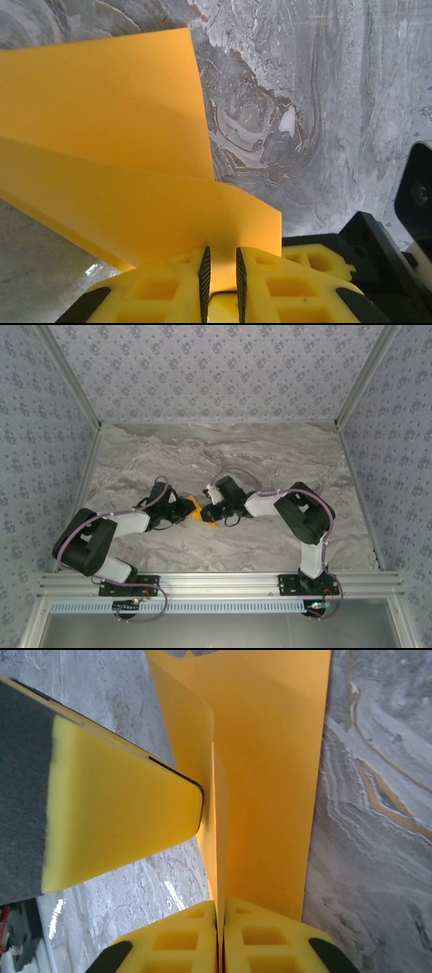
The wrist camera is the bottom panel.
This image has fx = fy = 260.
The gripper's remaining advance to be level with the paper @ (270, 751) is 2.9 cm.
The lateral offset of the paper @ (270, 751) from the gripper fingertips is 1.9 cm to the right.
